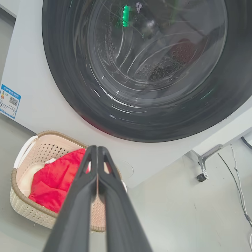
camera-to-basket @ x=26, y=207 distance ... 283 mm
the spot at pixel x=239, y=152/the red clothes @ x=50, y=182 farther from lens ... The spot at pixel x=239, y=152
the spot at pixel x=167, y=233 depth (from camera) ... 678 mm
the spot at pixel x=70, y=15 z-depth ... 323 mm
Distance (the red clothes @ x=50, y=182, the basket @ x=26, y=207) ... 136 mm
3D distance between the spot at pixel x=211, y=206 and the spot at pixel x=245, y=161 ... 1498 mm
